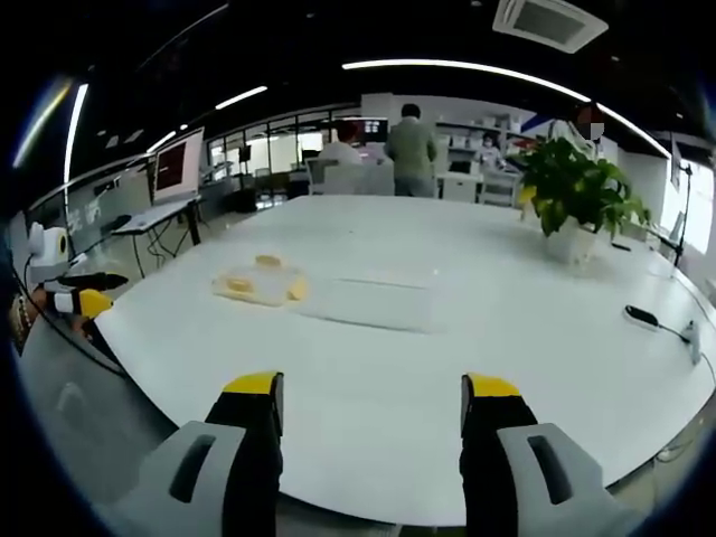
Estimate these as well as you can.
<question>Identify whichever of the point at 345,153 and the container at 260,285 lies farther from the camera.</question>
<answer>The point at 345,153.</answer>
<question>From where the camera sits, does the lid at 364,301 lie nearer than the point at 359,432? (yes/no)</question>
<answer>No.</answer>
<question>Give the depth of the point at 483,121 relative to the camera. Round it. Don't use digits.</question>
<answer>Four hundred eight centimetres.</answer>
